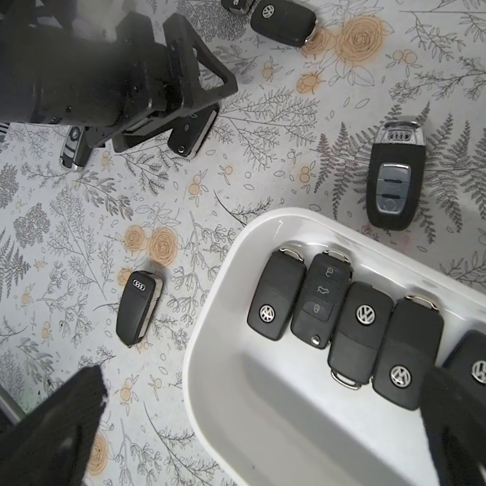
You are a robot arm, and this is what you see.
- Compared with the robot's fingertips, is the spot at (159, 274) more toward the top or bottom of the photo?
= top
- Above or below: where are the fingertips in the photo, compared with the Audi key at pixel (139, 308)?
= below
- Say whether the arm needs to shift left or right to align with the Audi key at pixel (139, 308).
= left
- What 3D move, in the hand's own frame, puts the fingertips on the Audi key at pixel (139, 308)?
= left: 118mm, then down: 142mm, then forward: 176mm
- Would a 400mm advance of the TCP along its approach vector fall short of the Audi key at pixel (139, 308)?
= no
